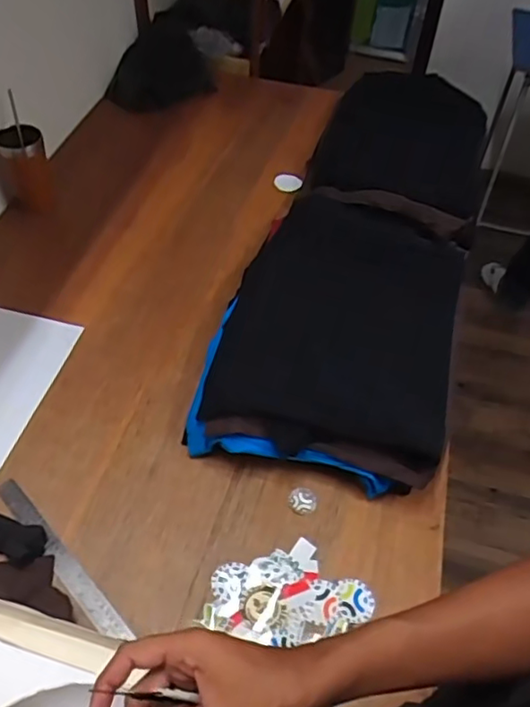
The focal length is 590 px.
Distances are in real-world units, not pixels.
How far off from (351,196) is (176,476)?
0.67 m

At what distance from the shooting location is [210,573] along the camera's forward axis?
2.418 feet

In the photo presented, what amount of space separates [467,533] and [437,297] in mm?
817

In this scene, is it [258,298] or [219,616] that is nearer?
[219,616]

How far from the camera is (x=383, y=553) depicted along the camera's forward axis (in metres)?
0.77

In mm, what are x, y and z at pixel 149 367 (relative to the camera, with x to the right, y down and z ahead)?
(-187, 24, 941)

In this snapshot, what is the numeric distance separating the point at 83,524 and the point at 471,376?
1.55 meters

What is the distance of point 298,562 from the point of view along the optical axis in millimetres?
750

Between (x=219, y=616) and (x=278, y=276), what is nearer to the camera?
(x=219, y=616)

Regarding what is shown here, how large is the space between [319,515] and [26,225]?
808mm

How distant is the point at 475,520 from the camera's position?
1652 millimetres

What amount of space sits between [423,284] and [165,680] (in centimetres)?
90.0

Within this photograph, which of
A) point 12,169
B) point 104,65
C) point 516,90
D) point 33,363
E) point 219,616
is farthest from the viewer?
point 516,90

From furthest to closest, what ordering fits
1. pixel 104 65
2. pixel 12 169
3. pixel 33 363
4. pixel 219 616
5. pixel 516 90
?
pixel 516 90
pixel 104 65
pixel 12 169
pixel 33 363
pixel 219 616

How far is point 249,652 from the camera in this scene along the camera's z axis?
0.38 metres

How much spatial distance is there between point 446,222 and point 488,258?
1268 mm

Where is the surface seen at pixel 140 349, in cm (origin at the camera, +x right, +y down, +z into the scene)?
(-20.4, -0.5, 95.9)

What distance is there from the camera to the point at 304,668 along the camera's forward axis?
378mm

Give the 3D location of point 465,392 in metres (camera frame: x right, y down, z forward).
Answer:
(0.662, 0.131, 1.936)

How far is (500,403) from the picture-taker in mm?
1938

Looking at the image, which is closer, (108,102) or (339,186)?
(339,186)

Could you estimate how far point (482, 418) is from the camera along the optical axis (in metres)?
1.88

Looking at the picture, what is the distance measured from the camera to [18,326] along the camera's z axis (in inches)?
38.32
